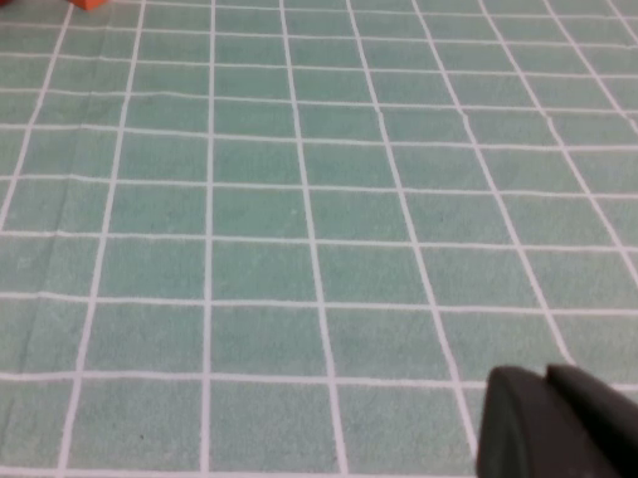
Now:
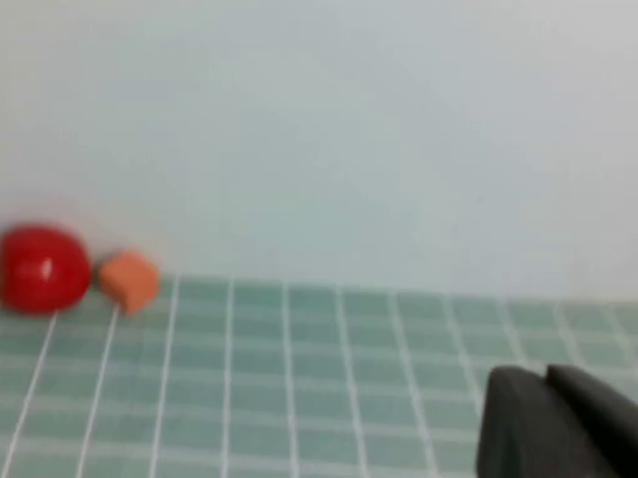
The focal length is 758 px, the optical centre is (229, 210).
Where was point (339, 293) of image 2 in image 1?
out of view
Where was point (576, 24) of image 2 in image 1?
out of view
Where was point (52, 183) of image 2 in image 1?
out of view
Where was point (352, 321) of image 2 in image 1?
[364, 13]
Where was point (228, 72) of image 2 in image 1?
out of view
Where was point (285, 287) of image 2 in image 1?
out of view
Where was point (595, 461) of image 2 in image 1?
on the gripper
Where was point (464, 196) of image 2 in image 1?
out of view
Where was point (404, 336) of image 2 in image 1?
[428, 23]
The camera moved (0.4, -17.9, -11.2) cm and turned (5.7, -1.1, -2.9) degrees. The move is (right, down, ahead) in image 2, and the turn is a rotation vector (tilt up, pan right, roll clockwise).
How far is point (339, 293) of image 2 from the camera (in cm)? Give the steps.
Same point in image 1: out of view, so can't triangulate
Estimated depth ≈ 69.7 cm
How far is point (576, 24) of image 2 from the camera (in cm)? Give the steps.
Same point in image 1: out of view, so can't triangulate
Estimated depth ≈ 53.8 cm
